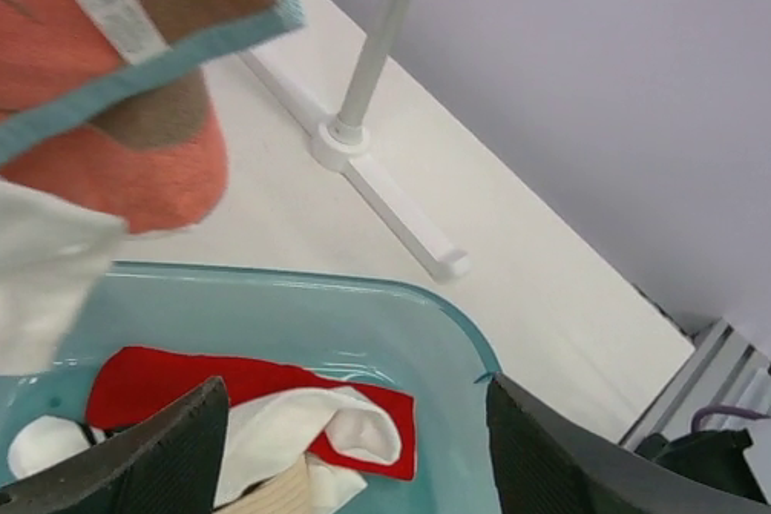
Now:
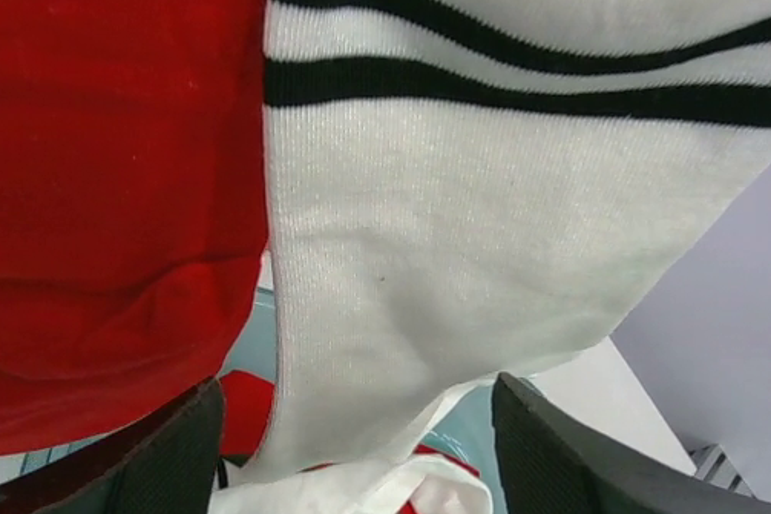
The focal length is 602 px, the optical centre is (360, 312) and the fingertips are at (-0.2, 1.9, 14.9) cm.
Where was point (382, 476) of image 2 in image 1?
[257, 417]
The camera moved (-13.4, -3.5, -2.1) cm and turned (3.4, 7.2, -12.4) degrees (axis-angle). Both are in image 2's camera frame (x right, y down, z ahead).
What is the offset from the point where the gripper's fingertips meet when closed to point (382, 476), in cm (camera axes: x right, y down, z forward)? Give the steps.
Match in image 1: (257, 417)
Lens distortion: small
With the camera's turn undone = (257, 417) rotated by (-3.4, -7.2, 12.4) degrees = (151, 424)
Parallax in x = 151 − 382 = -231 px
Pixels from centre = 151 − 360 = -209 px
Depth = (focal length × move right − pixels from centre × move ahead) / parallax = (602 × (-13.4) − (-209) × (-2.1)) / (-231) = (-8066.8 − 438.9) / (-231) = -8505.7 / (-231) = 36.8 cm
Right of the camera = (x − centre x) × depth / focal length = (382 − 360) × 36.8 / 602 = 1.3 cm
Down from the camera = (y − centre y) × depth / focal length = (476 − 312) × 36.8 / 602 = 10.0 cm
Offset = (right, down, depth) − fingertips = (1.3, 10.0, 36.8) − (-0.2, 1.9, 14.9) = (1.5, 8.1, 21.9) cm
If I closed now, would that point be between the fingertips? no
